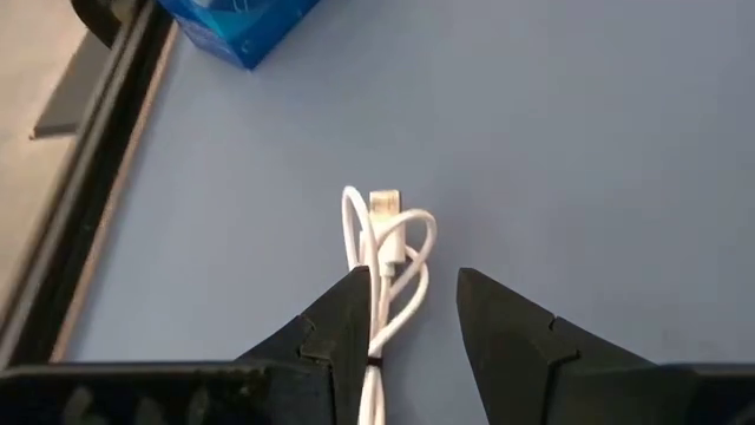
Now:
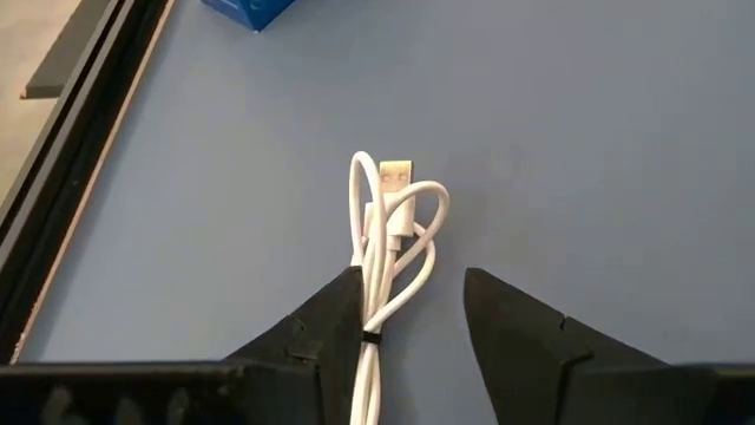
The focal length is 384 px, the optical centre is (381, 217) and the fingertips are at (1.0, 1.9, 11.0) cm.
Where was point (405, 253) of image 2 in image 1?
[399, 278]
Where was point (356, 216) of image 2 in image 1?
[351, 245]
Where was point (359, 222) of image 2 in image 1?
[354, 251]
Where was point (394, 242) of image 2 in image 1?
[388, 268]
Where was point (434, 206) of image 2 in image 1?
[423, 232]
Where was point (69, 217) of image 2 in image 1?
[86, 254]
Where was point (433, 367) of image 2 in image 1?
[433, 386]
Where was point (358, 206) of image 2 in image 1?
[352, 235]
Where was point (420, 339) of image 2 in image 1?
[419, 358]
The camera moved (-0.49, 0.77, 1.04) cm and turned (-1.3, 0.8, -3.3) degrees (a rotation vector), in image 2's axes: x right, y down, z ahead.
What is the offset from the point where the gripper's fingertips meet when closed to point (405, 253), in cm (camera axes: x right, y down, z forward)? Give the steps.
Match in image 1: (399, 278)
Lens distortion: small
Without the rotation = (399, 278) rotated by (1.3, -0.8, 3.3) degrees = (390, 270)
Disparity in y = 270 - 253 = 17 px
Pixels from centre = 270 - 217 = 53 px
Depth = (focal length * move down - pixels from centre * move ahead) / disparity = (384 * 0.77 - 53 * 1.04) / 17 = (295.68 - 55.12) / 17 = 240.56 / 17 = 14.2 cm
Right of the camera = (x - centre x) * depth / focal length = (405 - 381) * 14.2 / 384 = 0.9 cm
Down from the camera = (y - centre y) * depth / focal length = (253 - 217) * 14.2 / 384 = 1.3 cm
Offset = (right, down, depth) - fingertips = (0.9, 1.3, 14.2) - (1.0, 1.9, 11.0) = (-0.1, -0.6, 3.2) cm
If I closed now, would that point be between the fingertips? no
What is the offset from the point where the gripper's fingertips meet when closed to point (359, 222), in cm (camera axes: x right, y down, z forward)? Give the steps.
Match in image 1: (354, 251)
Lens distortion: small
Without the rotation = (354, 251) rotated by (1.3, -0.8, 3.3) degrees = (347, 241)
Disparity in y = 241 - 222 = 19 px
Pixels from centre = 241 - 217 = 24 px
Depth = (focal length * move down - pixels from centre * move ahead) / disparity = (384 * 0.77 - 24 * 1.04) / 19 = (295.68 - 24.96) / 19 = 270.72 / 19 = 14.2 cm
Right of the camera = (x - centre x) * depth / focal length = (359 - 381) * 14.2 / 384 = -0.8 cm
Down from the camera = (y - centre y) * depth / focal length = (222 - 217) * 14.2 / 384 = 0.2 cm
Offset = (right, down, depth) - fingertips = (-0.8, 0.2, 14.2) - (1.0, 1.9, 11.0) = (-1.8, -1.7, 3.2) cm
If I closed now, would that point be between the fingertips? no
